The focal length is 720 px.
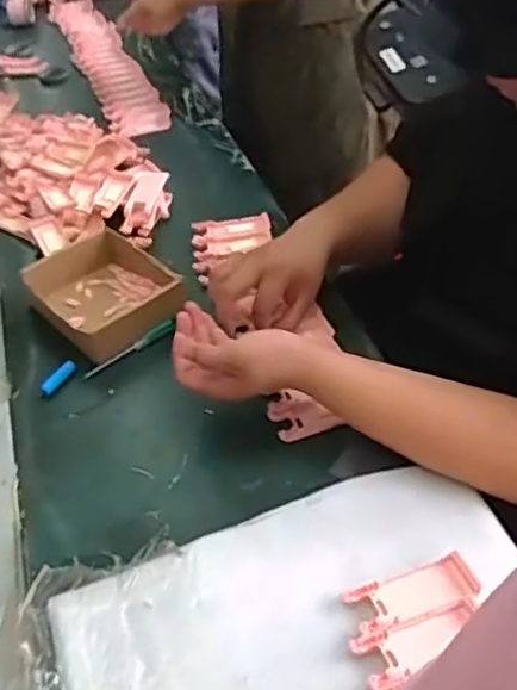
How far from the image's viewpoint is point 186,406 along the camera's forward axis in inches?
29.94

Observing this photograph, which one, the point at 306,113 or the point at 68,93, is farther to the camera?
the point at 68,93

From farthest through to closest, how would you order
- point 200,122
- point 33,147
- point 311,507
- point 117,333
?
point 200,122 → point 33,147 → point 117,333 → point 311,507

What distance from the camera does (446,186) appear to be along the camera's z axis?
32.88 inches

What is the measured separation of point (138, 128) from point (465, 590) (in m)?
0.964

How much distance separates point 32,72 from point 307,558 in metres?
1.228

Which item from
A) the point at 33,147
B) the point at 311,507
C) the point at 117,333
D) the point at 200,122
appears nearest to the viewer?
the point at 311,507

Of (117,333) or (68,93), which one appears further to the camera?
(68,93)

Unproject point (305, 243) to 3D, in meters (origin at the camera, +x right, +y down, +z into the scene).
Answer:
(0.054, -0.119, 0.854)

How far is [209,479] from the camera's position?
0.696 m

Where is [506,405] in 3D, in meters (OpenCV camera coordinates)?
(0.223, 0.055, 0.671)

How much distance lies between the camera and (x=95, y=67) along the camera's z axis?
142.5 cm

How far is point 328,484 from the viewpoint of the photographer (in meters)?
0.675

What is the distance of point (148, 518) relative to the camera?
2.169ft

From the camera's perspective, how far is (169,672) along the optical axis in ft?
1.745

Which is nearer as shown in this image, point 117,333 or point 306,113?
point 117,333

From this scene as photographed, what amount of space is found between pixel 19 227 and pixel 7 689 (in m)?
0.657

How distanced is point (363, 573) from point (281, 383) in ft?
0.590

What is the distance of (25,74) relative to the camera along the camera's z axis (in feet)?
4.693

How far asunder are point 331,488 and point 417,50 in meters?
0.366

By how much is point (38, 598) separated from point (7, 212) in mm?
627

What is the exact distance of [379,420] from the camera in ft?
2.192

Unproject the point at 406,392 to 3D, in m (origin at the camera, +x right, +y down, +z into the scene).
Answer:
(0.133, 0.043, 0.664)
